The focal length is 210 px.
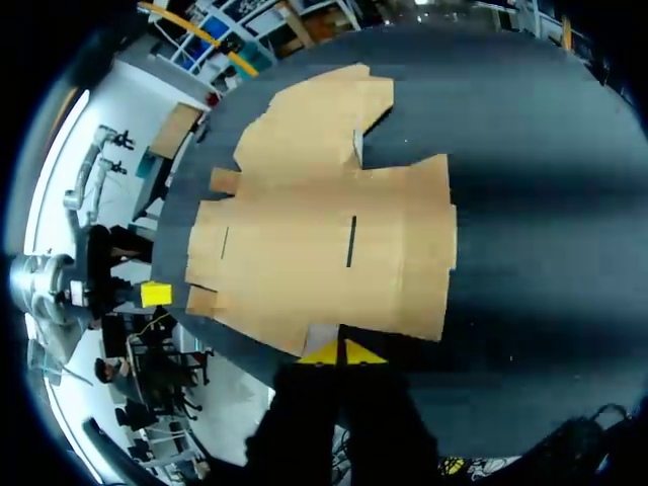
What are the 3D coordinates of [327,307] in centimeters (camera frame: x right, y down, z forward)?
(-1.0, 4.1, 17.8)

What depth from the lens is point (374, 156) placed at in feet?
0.606

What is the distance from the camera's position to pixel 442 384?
125 mm

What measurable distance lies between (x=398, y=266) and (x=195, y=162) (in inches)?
22.44

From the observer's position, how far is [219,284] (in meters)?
0.257

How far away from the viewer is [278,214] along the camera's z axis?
0.738 ft

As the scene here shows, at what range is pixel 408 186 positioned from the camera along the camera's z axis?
163 mm

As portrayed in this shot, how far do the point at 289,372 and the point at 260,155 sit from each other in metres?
0.292

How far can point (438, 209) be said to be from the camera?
14.8 cm

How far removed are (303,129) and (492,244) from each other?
0.830 ft

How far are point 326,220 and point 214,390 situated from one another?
6.726 feet

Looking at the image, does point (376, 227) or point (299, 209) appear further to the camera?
point (299, 209)

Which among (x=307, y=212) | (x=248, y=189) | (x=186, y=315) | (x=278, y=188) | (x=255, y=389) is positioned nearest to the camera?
(x=307, y=212)

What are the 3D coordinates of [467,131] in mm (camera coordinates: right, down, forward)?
(121, -121, 146)

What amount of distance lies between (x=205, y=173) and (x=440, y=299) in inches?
18.96

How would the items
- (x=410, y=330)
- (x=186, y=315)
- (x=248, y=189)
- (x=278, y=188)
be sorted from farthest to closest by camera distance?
(x=186, y=315), (x=248, y=189), (x=278, y=188), (x=410, y=330)

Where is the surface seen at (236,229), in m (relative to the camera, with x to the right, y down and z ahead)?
(-0.137, -0.041, 0.258)

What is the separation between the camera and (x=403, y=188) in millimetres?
165

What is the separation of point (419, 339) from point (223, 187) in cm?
30.1

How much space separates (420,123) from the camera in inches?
6.64

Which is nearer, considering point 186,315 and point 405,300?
point 405,300

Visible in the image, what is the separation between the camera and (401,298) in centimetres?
15.1

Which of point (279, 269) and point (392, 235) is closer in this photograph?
point (392, 235)
